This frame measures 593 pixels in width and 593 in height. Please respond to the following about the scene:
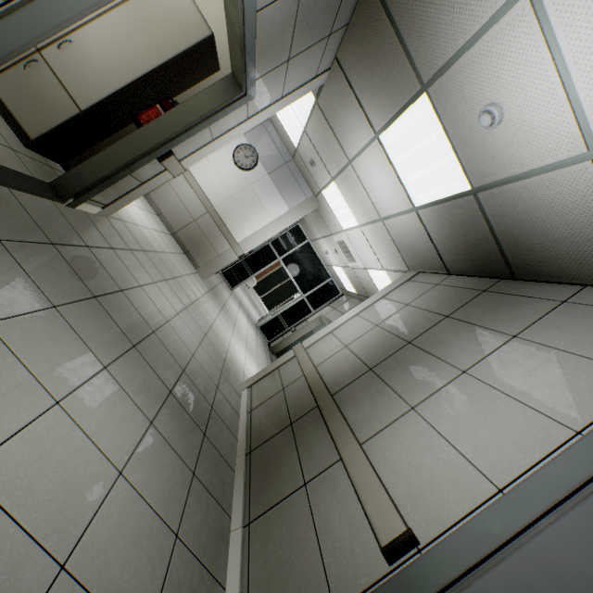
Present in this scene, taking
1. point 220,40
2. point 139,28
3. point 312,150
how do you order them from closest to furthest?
1. point 139,28
2. point 220,40
3. point 312,150

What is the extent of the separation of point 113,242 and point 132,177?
776 mm

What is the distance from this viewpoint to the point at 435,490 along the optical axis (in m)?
1.62

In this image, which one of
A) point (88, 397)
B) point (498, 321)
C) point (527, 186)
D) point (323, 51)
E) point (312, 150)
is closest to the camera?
point (88, 397)

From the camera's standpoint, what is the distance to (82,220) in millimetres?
3033

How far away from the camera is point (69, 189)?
9.27 feet

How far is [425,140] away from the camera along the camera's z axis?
2914 mm

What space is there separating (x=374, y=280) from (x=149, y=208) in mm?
5172

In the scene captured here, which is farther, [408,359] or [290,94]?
[290,94]

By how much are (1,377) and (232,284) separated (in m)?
9.07

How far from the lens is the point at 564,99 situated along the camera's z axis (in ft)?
5.76

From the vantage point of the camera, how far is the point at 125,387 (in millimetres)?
2066

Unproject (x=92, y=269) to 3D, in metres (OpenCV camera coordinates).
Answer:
(-1.81, -0.24, 2.62)

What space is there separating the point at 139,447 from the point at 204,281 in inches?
213

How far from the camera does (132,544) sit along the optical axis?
1.42m

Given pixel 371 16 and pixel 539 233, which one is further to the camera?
pixel 371 16

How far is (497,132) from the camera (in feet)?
7.33

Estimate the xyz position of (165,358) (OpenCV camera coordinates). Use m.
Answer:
(-1.27, 0.60, 2.87)

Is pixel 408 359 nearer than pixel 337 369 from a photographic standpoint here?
Yes

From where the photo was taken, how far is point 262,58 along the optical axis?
263 centimetres

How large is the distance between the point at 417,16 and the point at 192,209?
556cm

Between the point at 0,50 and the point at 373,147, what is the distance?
344 centimetres

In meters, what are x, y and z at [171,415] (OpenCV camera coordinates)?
(-1.00, 0.96, 2.38)
